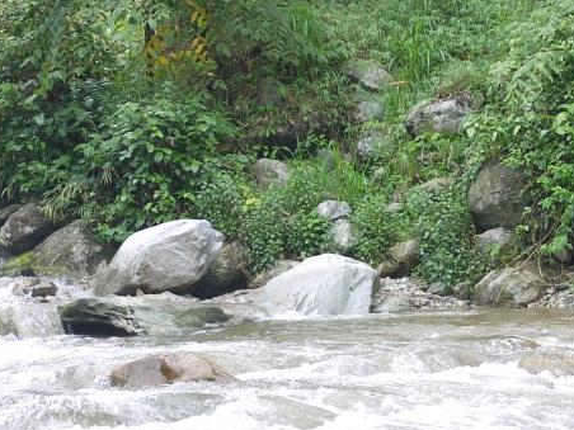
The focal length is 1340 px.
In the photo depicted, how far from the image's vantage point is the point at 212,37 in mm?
16070

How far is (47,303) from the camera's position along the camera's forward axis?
1240 centimetres

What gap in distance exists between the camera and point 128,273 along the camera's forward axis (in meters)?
13.5

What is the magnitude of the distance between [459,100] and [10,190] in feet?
18.4

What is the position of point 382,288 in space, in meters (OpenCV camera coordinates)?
(0.97, 0.74, 13.43)

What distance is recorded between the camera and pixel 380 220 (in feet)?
46.6

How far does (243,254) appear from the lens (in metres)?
14.2

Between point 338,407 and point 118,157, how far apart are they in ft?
24.4

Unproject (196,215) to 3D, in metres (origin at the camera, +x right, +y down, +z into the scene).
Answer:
(-0.98, 0.00, 14.79)

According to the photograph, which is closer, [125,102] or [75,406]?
[75,406]

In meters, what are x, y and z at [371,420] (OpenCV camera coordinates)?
(0.50, 1.20, 7.78)

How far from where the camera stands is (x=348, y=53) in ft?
53.9

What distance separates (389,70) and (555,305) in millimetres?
5134

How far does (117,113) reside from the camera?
1537 centimetres

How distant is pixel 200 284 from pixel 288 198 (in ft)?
5.23

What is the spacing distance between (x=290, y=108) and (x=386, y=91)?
1.20 m

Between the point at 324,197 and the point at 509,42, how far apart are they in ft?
8.66

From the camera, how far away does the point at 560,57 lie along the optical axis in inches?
503

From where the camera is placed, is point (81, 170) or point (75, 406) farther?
point (81, 170)

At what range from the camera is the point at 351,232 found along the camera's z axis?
46.6ft
